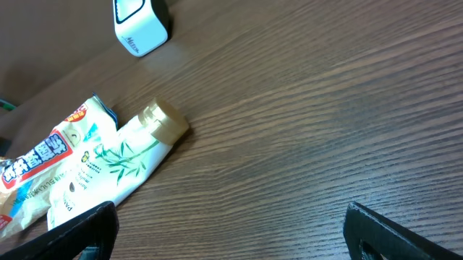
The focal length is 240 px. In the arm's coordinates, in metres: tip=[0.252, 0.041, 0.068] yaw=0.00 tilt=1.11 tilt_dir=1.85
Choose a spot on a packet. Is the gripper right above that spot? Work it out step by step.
Packet: at (31, 173)
Spot straight below the gripper: (289, 245)
Error right in the image: about -0.308 m
Error up in the image: about 0.094 m
Image right, in the arm's axes = (cos(yaw), sin(yaw)) = (cos(0.00), sin(0.00)) = (1.000, 0.000)
Image up, in the arm's axes = (-sin(yaw), cos(yaw)) = (0.000, 1.000)
Move = error right * image right + error up * image up = -0.308 * (1.000, 0.000) + 0.094 * (0.000, 1.000) = (-0.308, 0.094) m
Goal = tip + move = (0.252, 0.041) + (-0.308, 0.094) = (-0.056, 0.135) m
Distance to move = sqrt((-0.308)^2 + 0.094^2) = 0.322 m
Lined up (within 0.02 m)? 0.322 >= 0.02, so no
